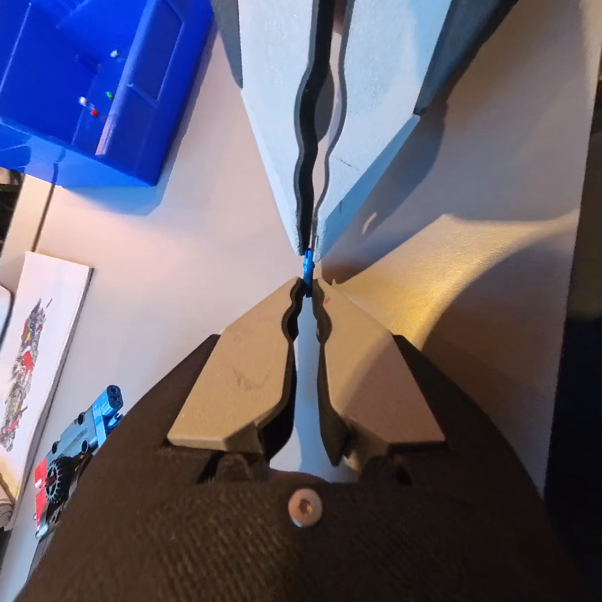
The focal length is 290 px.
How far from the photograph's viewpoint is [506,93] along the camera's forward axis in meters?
0.123

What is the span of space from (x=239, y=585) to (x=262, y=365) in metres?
0.048

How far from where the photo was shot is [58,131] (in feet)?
1.334

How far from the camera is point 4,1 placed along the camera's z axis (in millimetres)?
351

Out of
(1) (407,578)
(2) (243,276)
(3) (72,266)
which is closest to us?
(1) (407,578)

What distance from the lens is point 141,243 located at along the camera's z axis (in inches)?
10.44

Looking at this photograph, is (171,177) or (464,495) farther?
(171,177)

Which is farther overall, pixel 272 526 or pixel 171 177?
pixel 171 177

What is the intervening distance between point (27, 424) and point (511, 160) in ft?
1.484

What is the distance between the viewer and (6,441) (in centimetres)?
31.9

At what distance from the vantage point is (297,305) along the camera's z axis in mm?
117

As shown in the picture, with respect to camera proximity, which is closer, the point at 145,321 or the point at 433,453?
the point at 433,453

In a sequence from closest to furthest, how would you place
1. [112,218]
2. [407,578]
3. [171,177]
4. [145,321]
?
1. [407,578]
2. [145,321]
3. [171,177]
4. [112,218]

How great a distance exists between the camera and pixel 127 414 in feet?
0.230

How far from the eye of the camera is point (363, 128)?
92 mm

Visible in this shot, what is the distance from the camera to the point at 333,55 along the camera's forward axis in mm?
186

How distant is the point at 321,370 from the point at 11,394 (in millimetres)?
441

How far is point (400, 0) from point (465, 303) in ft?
0.318

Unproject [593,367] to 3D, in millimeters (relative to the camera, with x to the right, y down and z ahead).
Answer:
(96, 22, 91)

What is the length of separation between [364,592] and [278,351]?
58 mm

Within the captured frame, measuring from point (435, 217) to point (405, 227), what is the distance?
0.044 feet

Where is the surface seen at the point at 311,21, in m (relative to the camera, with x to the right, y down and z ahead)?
(0.003, -0.080, 0.084)

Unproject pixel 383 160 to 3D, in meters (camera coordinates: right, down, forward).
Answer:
(0.028, -0.047, 0.098)
